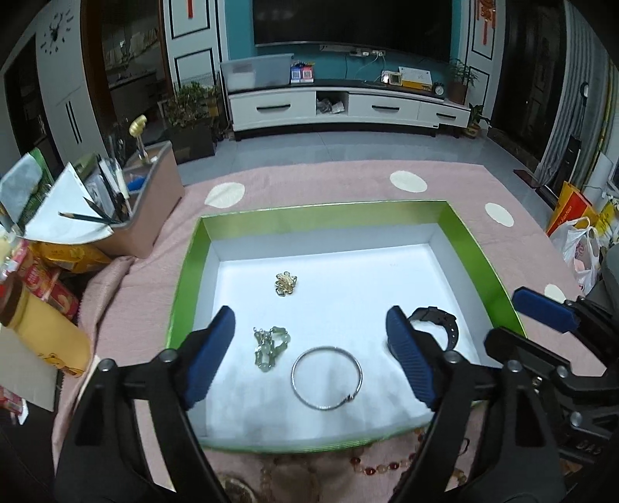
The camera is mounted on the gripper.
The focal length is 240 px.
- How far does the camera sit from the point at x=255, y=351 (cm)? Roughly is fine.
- 20 cm
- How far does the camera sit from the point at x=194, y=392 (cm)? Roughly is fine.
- 6 cm
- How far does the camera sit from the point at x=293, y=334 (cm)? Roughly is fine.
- 21 cm
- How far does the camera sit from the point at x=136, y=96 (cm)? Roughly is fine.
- 203 cm
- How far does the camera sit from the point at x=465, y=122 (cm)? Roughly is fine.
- 163 cm
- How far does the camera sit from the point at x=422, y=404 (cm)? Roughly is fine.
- 16 cm
